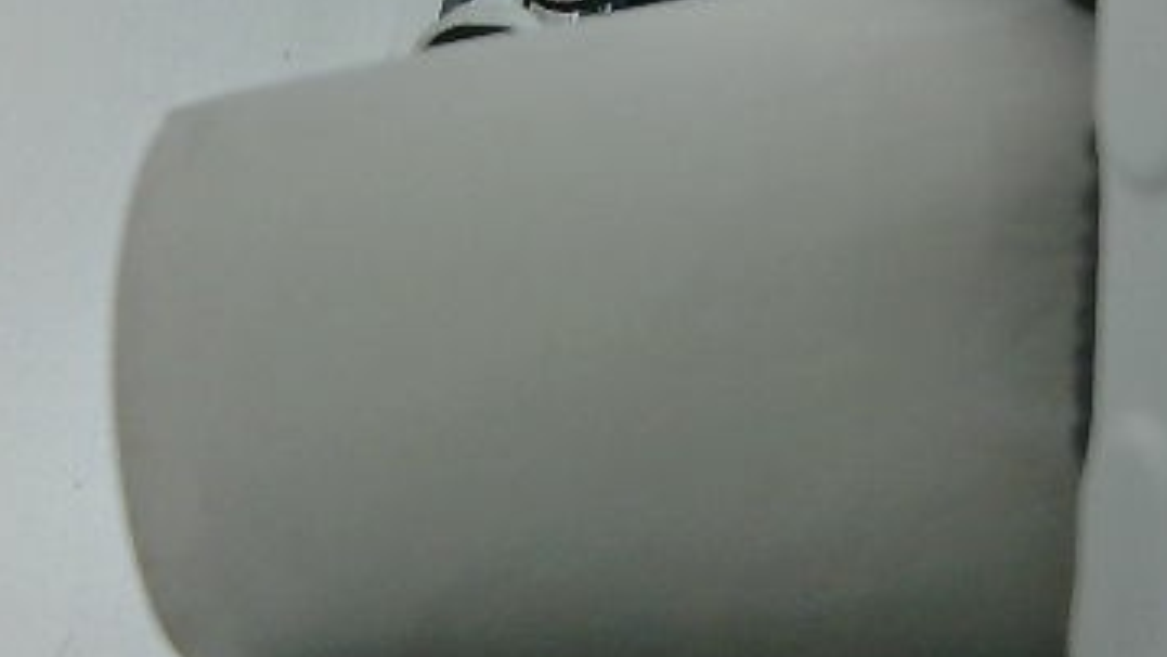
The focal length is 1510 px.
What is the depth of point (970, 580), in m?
0.106
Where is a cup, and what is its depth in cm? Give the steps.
Pixel: (629, 430)
Edges: (115, 312), (1074, 330)
Size in pixels = √((1074 - 115)² + (330 - 312)²) = 959 px
Real size ≈ 7.5 cm
Depth = focal length · real size / size in pixels = 1510 · 7.5 / 959 = 11.8 cm
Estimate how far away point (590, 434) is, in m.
0.108
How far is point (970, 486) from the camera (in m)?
0.104
